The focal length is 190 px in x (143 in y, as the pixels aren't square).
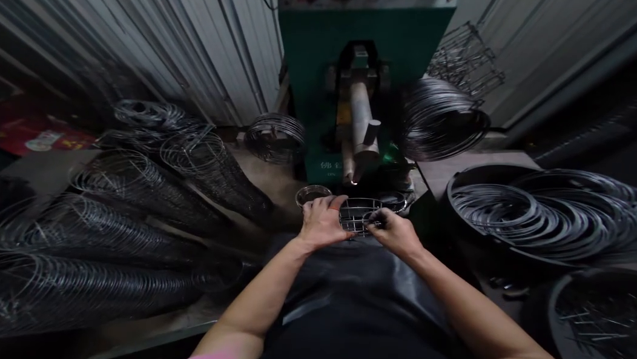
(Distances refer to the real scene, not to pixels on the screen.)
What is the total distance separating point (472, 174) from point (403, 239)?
0.600 metres

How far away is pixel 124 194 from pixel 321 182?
29.89 inches

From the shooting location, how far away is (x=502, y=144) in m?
1.459

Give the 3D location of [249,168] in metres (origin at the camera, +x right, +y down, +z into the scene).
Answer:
(-0.495, -0.095, 1.378)

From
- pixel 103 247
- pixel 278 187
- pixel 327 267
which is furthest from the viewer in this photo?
pixel 278 187

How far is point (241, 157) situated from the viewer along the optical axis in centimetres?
146.2

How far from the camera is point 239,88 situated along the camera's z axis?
114.9 cm

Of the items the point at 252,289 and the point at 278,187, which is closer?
the point at 252,289

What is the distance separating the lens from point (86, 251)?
517mm

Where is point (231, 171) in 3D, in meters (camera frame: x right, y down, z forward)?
(-0.321, -0.039, 0.709)

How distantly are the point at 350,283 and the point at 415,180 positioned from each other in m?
1.066

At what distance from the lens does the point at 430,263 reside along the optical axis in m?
0.276

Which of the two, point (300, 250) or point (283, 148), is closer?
point (300, 250)

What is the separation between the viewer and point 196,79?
1.106m

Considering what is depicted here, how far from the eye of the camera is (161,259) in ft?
2.306

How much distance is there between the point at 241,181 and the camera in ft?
2.558

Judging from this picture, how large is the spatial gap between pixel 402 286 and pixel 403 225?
9.11 inches

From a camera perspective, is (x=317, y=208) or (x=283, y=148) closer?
(x=317, y=208)

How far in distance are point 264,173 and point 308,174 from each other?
1.580ft

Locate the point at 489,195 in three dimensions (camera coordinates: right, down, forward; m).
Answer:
(0.548, 0.069, 0.616)

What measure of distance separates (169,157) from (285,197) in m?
0.634

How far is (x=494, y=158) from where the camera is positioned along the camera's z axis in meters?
0.723

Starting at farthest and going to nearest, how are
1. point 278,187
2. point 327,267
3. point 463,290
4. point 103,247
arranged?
1. point 278,187
2. point 103,247
3. point 327,267
4. point 463,290
